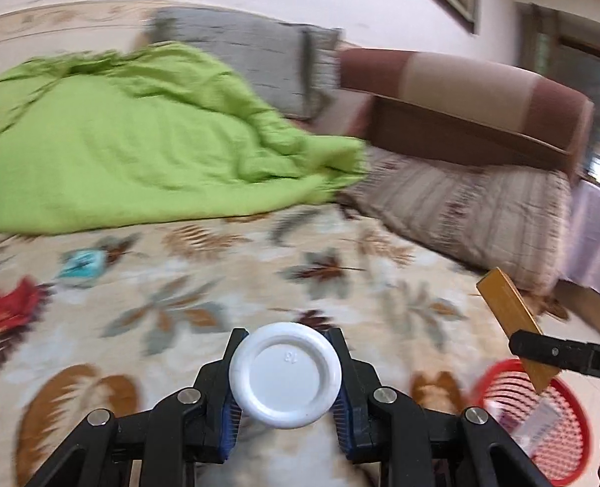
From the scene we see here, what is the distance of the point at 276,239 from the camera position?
573mm

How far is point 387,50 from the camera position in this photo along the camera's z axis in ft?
3.097

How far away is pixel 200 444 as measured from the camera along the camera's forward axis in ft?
0.196

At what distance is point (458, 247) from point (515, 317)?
46.9cm

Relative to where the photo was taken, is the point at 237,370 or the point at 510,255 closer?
the point at 237,370

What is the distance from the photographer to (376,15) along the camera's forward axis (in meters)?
1.164

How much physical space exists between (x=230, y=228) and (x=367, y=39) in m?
1.232

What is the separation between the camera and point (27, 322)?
0.820 feet

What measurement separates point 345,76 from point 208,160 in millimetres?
695

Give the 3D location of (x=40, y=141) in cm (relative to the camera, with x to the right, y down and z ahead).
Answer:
(-52.3, -21.8, 42.8)

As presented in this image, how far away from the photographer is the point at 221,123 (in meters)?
0.729

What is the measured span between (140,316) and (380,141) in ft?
3.171

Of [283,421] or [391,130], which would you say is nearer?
[283,421]

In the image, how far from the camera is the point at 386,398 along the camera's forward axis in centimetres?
7.3

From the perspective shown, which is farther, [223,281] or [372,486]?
[223,281]

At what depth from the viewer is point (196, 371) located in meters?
0.268

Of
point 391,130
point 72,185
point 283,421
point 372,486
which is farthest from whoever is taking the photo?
point 391,130

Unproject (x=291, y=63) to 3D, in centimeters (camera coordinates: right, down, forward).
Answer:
(-2.4, -61.5, 91.6)

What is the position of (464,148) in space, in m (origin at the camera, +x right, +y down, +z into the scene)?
(0.484, -0.282, 0.778)

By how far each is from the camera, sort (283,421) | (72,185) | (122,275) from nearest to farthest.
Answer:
(283,421) → (122,275) → (72,185)

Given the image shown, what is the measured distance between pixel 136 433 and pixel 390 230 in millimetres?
697

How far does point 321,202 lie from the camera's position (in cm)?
78.9

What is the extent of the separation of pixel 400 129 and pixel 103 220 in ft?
2.997
